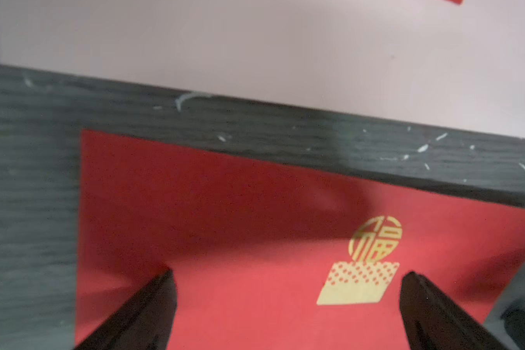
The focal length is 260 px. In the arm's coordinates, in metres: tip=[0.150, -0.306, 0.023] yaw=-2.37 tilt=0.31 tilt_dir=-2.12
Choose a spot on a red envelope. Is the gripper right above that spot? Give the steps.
Red envelope: at (290, 248)
Where the gripper would land: (274, 270)
Gap right in the image: about 0.007 m
Gap up in the image: about 0.009 m
Image right, in the arm's axes = (cos(yaw), sin(yaw)) = (cos(-2.37), sin(-2.37)) = (-0.717, -0.697)
Image up, in the arm's axes = (-sin(yaw), cos(yaw)) = (0.697, -0.717)
Move = gap right * image right + gap up * image up = 0.007 * (-0.717, -0.697) + 0.009 * (0.697, -0.717) = (0.001, -0.011) m
New position = tip + move = (0.150, -0.306) + (0.001, -0.011) = (0.151, -0.317) m
Distance to move = sqrt(0.001^2 + (-0.011)^2) = 0.011 m
Lined up (within 0.02 m)? 0.011 < 0.02, so yes
